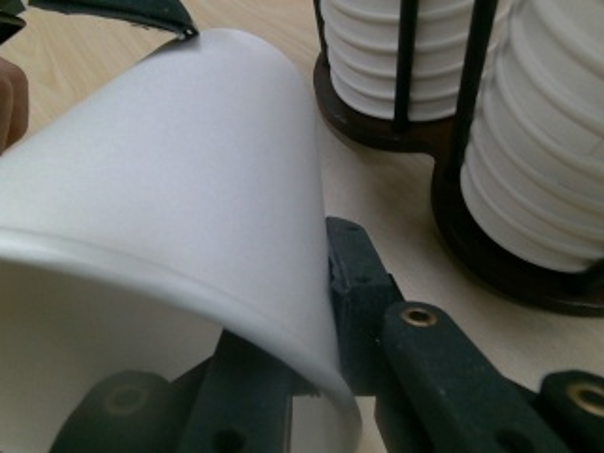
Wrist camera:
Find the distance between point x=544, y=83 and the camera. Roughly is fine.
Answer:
Roughly 4 in
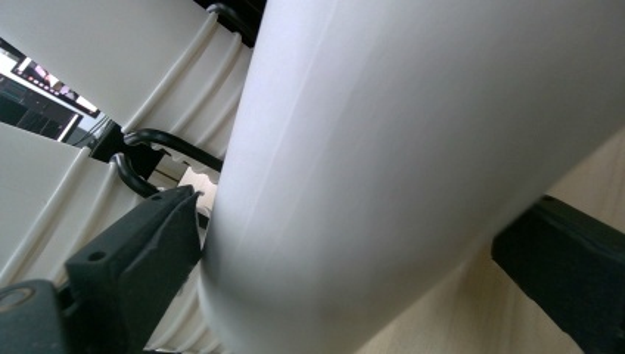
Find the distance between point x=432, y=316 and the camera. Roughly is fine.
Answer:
Roughly 6 in
